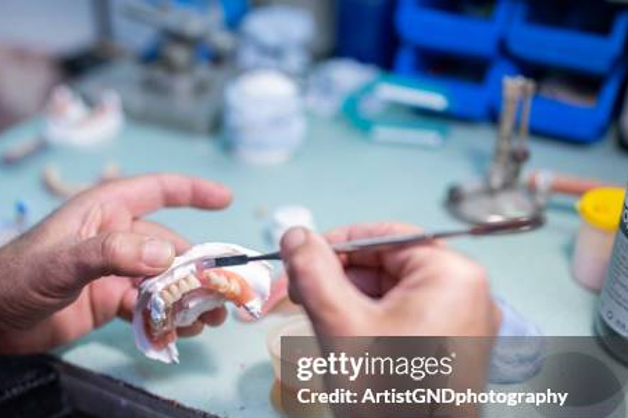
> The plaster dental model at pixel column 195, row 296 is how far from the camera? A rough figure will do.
The plaster dental model at pixel column 195, row 296 lies at roughly 60 centimetres from the camera.
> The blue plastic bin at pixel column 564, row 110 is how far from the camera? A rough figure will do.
The blue plastic bin at pixel column 564, row 110 lies at roughly 81 centimetres from the camera.
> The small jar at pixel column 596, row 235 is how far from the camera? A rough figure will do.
The small jar at pixel column 596, row 235 lies at roughly 65 centimetres from the camera.
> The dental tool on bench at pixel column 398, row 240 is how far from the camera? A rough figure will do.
The dental tool on bench at pixel column 398, row 240 lies at roughly 54 centimetres from the camera.
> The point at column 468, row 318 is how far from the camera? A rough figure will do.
The point at column 468, row 318 lies at roughly 51 centimetres from the camera.
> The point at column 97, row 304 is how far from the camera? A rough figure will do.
The point at column 97, row 304 lies at roughly 66 centimetres from the camera.
